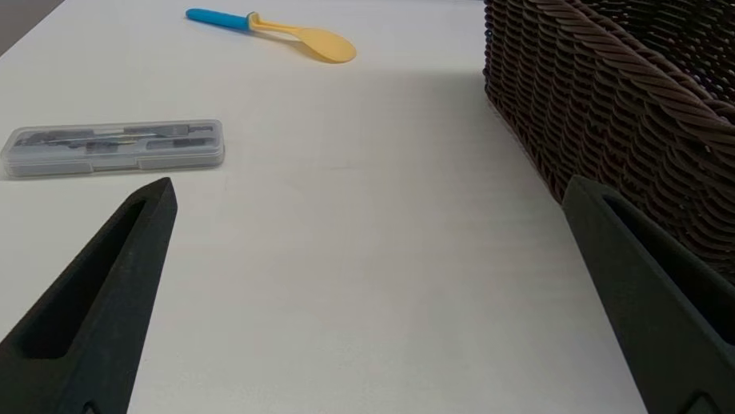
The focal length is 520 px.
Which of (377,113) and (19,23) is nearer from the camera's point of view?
(377,113)

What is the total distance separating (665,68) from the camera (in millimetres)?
209

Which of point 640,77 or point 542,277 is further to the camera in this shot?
point 542,277

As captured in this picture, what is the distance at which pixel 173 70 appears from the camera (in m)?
0.41

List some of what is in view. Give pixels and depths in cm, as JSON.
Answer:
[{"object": "basket", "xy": [659, 81], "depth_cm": 20.2}, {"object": "spoon", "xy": [275, 32], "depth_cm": 48.5}]

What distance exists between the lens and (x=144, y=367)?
0.685 ft

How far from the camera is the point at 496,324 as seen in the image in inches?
9.61

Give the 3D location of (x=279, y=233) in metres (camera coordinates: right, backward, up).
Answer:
(-0.048, -0.277, -0.014)

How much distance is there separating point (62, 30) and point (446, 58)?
1.153 ft

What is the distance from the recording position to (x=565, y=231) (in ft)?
0.99

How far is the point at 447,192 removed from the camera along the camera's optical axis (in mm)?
320

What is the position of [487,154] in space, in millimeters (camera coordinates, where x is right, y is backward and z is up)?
(81, -356, 35)

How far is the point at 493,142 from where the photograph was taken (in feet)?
1.21

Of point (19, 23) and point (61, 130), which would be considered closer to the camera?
point (61, 130)

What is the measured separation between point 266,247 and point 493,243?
0.12 metres

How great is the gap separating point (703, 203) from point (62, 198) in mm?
314

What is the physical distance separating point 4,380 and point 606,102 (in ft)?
0.83

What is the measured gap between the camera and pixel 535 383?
0.22 meters
